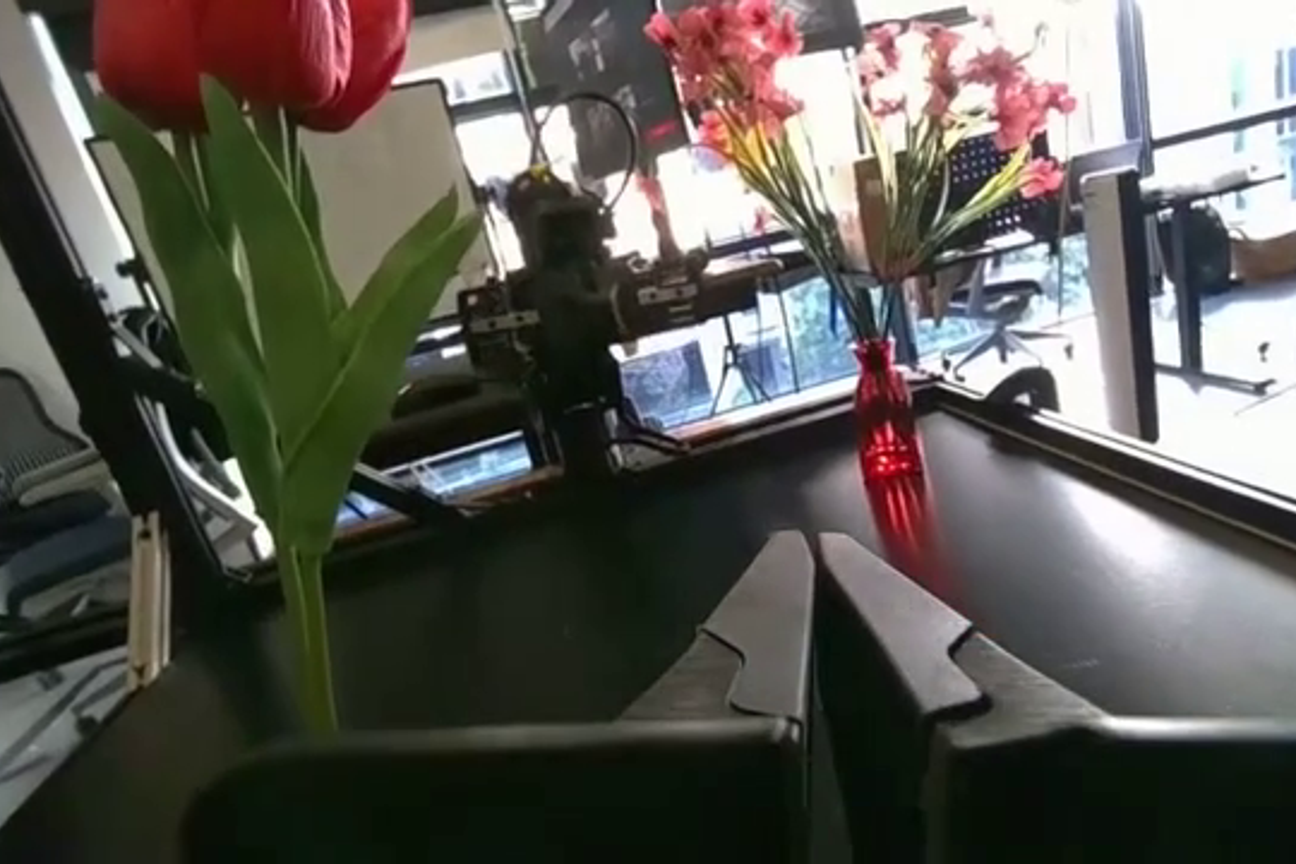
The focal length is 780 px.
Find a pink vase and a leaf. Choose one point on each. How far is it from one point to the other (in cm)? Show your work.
Pink vase: at (884, 397), depth ≈ 65.3 cm
Leaf: at (190, 255), depth ≈ 18.7 cm
Gap across the image ≈ 24.8 cm
Depth gap = 65.3 − 18.7 = 46.6 cm
Straight-line distance = √(gap across the image² + depth gap²) = √(24.8² + 46.6²) = 52.8 cm
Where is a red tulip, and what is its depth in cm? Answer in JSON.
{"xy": [147, 58], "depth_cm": 17.9}
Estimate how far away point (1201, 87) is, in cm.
431.0
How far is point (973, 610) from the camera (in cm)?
44.3
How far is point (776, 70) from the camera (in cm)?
51.7
